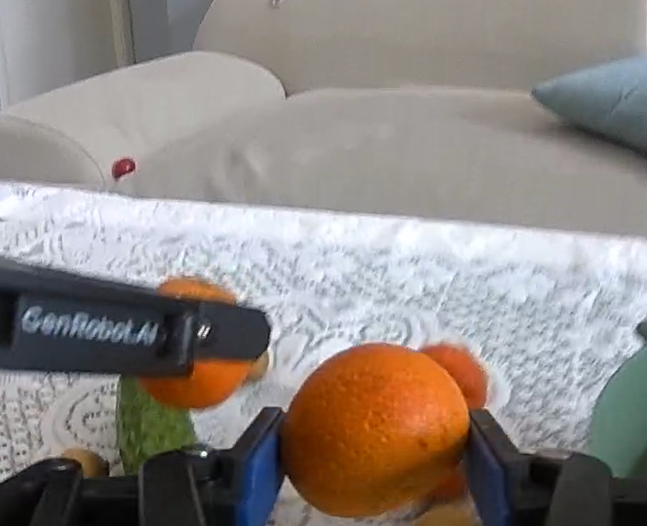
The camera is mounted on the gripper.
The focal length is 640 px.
Tell me how far into the scene point (638, 151) sits, measured from the camera. Use inches. Roughly is fine.
Answer: Approximately 28 in.
Tell me how far into the scene point (132, 348) sits, measured from the camera. Use inches. Roughly is fine.
Answer: Approximately 5 in.
Tell me how far into the scene point (407, 477) sits, measured from the camera. Use inches. Roughly is fine.
Answer: Approximately 5 in.
Tell me how far into the scene point (107, 463) sits, measured from the camera. Use inches. Roughly is fine.
Answer: Approximately 11 in.
